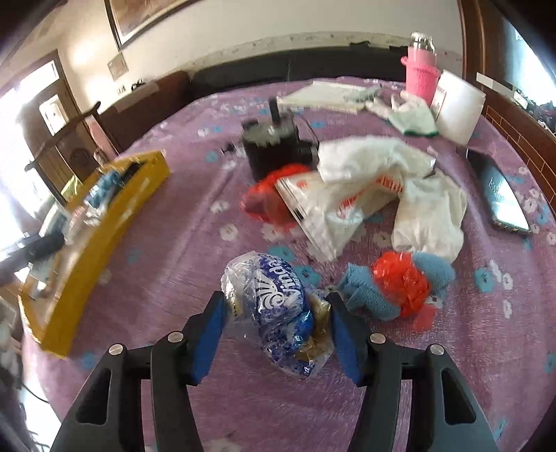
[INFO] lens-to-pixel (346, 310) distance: 9.2cm
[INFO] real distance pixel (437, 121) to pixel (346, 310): 33.6cm
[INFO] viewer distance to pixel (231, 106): 46.7cm
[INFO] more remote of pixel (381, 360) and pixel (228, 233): pixel (228, 233)
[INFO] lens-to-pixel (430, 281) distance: 9.9cm
